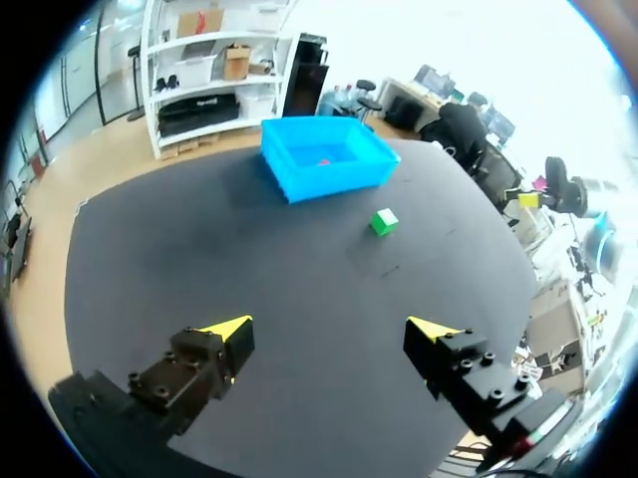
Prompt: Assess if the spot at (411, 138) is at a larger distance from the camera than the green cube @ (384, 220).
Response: Yes

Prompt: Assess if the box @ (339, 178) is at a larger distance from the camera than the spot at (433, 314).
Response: Yes

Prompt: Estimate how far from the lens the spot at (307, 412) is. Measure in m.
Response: 0.173

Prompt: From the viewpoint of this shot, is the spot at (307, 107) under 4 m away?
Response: Yes

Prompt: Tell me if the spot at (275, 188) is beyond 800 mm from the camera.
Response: No

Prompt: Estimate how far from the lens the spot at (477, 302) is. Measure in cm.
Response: 32.2

